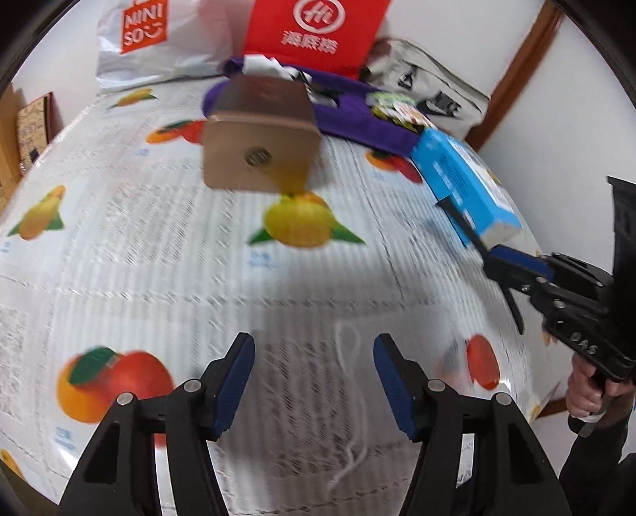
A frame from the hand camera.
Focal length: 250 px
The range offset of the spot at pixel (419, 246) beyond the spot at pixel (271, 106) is 0.065 m.
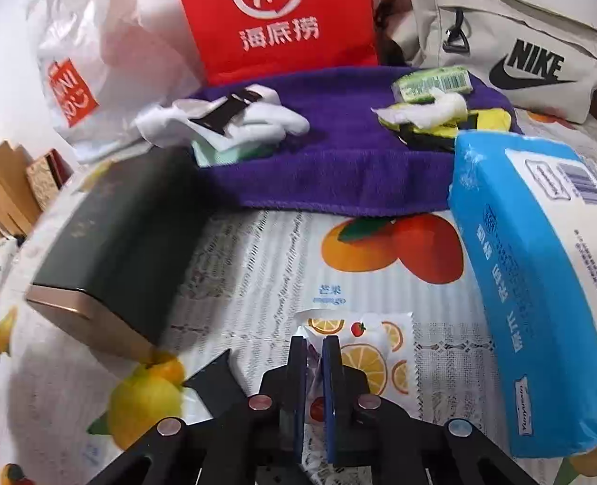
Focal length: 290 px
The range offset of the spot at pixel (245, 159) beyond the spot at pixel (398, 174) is 0.065 m.
